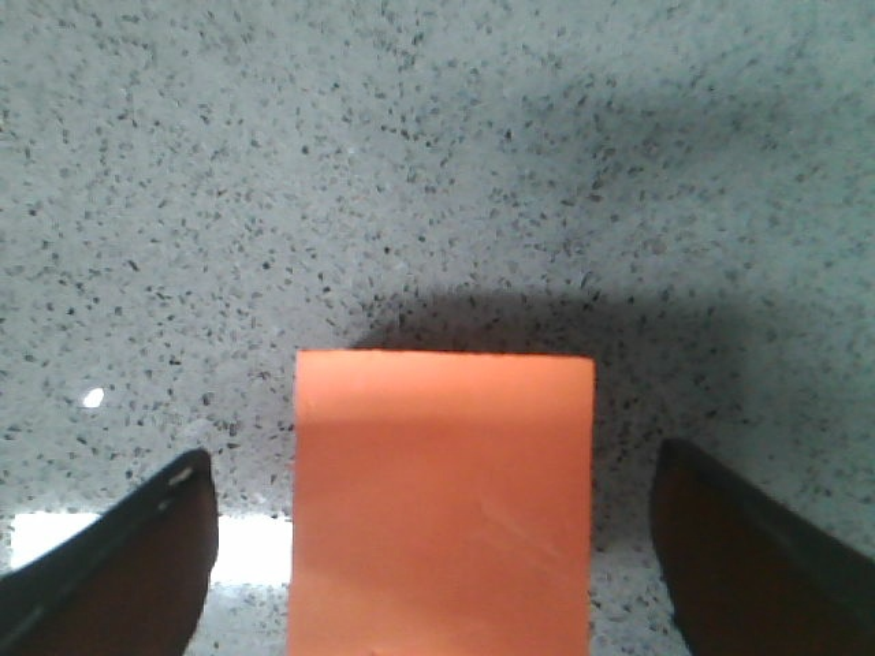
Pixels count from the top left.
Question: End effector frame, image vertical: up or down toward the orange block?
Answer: down

